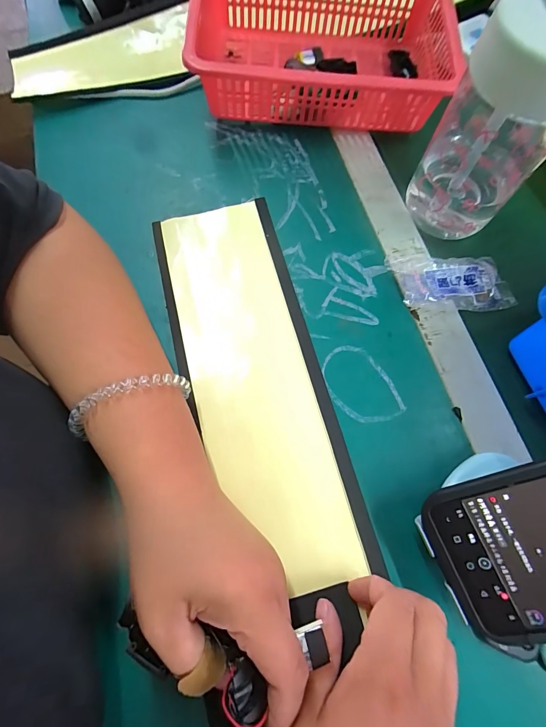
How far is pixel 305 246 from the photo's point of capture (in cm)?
30.7

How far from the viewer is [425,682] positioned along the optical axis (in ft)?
0.528

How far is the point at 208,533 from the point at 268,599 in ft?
0.138

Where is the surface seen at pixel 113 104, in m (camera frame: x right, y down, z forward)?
(-0.171, -0.278, 0.361)

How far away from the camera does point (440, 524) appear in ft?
0.669

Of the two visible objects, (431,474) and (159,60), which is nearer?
(431,474)

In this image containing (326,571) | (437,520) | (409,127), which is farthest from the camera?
(409,127)

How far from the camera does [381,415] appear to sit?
25.8cm

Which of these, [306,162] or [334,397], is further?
[306,162]

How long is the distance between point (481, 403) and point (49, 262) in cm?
32.1

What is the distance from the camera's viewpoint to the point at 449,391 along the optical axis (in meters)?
0.268

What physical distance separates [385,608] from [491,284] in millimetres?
266

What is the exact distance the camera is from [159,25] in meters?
0.397

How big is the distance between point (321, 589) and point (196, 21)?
590 mm

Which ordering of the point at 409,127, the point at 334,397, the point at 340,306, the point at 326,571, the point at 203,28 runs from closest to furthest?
1. the point at 326,571
2. the point at 334,397
3. the point at 340,306
4. the point at 409,127
5. the point at 203,28

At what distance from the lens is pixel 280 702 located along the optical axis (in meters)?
0.151

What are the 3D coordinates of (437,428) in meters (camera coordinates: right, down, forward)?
(0.124, 0.049, 0.255)

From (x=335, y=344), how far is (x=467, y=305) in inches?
4.86

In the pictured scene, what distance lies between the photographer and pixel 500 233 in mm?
326

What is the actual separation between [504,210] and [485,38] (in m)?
0.153

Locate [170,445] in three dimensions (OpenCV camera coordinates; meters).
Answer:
(-0.061, 0.049, 0.201)

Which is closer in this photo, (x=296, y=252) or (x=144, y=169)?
(x=296, y=252)

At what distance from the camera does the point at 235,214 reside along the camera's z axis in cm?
31.9
